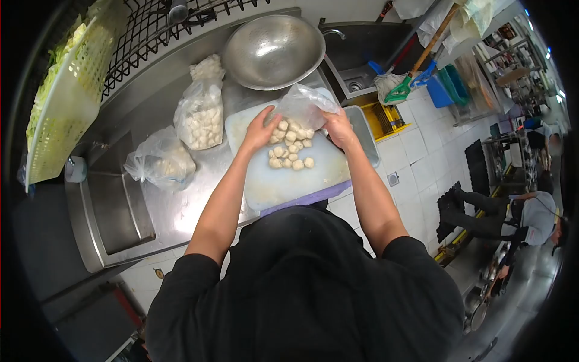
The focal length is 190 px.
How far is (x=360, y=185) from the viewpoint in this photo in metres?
0.42

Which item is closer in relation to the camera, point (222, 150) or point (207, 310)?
point (207, 310)

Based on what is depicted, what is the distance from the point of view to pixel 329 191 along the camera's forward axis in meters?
0.60

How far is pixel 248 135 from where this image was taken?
1.613 ft

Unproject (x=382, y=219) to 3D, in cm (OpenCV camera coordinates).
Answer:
(19.6, 9.8, 36.3)

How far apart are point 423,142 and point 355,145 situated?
1623mm

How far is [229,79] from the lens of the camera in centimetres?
61.8

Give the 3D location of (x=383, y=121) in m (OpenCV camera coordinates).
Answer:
(0.639, -0.374, 1.151)

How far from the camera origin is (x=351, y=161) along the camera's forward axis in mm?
456

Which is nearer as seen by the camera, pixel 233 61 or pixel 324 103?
pixel 324 103

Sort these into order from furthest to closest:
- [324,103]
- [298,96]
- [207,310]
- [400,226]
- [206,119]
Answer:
[206,119] → [298,96] → [324,103] → [400,226] → [207,310]

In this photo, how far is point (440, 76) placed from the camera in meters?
1.28

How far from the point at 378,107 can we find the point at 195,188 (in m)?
1.19

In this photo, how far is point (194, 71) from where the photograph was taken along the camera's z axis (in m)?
0.57

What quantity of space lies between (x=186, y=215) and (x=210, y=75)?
0.53 m

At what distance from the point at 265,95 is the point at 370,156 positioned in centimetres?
72.4

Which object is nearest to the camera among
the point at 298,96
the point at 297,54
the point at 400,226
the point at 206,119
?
the point at 400,226

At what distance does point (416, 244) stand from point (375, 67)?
128.4cm

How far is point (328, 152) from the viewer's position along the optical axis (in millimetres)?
596

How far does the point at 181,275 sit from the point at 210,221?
14.9 centimetres

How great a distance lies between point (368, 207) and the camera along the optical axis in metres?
0.40

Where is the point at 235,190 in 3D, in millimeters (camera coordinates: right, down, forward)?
(-135, 37, 424)

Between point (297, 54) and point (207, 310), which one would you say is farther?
point (297, 54)
